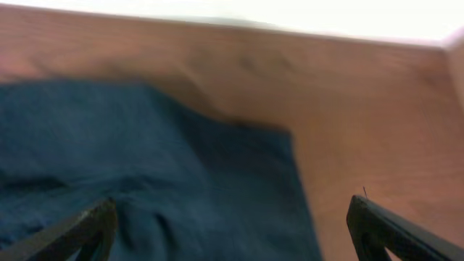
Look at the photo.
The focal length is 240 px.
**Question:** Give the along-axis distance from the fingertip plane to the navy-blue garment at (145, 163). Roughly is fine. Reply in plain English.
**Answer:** The forward offset of the navy-blue garment at (145, 163) from the gripper's fingertips along the gripper's pointing direction is 220 millimeters.

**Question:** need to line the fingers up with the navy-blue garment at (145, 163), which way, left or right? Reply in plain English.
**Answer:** To center on the navy-blue garment at (145, 163), the arm must translate left.

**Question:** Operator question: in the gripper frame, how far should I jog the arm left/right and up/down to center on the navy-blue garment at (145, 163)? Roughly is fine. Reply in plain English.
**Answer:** To line the gripper up with the navy-blue garment at (145, 163) in its own frame, it should move 126 millimeters left and 117 millimeters down.

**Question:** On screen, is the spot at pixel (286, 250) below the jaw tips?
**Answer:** Yes.

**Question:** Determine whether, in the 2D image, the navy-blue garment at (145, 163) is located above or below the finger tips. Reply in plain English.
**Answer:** The navy-blue garment at (145, 163) appears above the finger tips in the 2D image.

